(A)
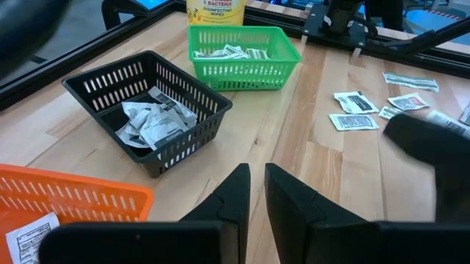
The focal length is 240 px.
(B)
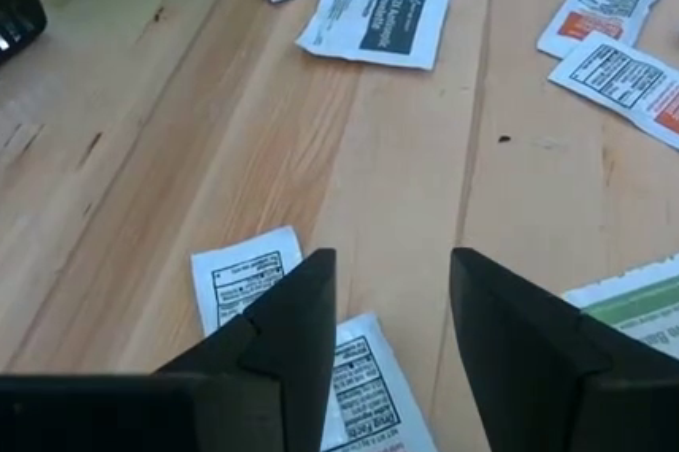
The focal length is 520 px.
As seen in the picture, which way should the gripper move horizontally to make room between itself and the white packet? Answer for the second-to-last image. left
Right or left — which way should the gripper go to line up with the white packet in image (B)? right
